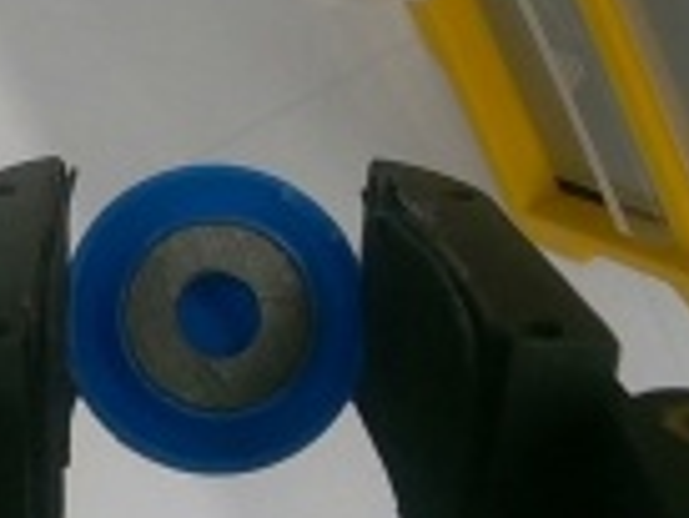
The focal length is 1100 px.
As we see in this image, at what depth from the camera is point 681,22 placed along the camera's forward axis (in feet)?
0.877

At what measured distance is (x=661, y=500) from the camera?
0.068m

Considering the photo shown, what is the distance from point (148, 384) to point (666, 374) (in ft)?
1.311

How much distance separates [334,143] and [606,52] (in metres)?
0.126

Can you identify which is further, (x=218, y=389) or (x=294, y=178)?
(x=294, y=178)

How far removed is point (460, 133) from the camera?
16.50 inches

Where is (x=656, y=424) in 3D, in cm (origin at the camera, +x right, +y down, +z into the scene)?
(1.9, 1.1, 7.5)

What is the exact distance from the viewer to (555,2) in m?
0.306

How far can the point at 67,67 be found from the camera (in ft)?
1.221

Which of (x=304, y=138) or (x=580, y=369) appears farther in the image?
(x=304, y=138)

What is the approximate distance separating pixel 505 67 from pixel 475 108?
17mm

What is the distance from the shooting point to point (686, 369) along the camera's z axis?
1.529 feet

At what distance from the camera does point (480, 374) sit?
0.263 ft

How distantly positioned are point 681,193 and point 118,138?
184mm

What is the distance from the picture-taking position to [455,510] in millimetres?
83

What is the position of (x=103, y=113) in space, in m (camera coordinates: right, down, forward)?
(-0.086, -0.052, 0.379)
